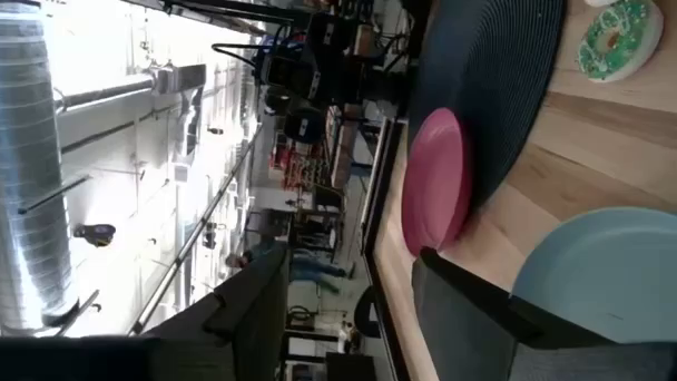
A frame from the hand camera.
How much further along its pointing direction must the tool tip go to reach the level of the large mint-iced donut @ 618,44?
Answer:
About 14.7 centimetres along the axis.
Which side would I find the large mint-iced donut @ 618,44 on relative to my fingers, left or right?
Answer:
Should be right.
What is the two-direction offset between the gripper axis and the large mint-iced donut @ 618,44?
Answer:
The gripper should go 17.3 centimetres right and 7.3 centimetres up.
